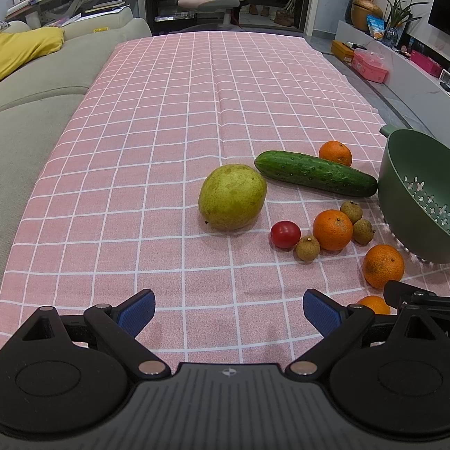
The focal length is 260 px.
distance between the red tomato @ (284, 233) and the green colander @ (411, 162)	25.5 cm
line length the green pear-like fruit @ (231, 197) to the cucumber @ (314, 171)	11.8 cm
nearer of the red tomato and the green colander	the red tomato
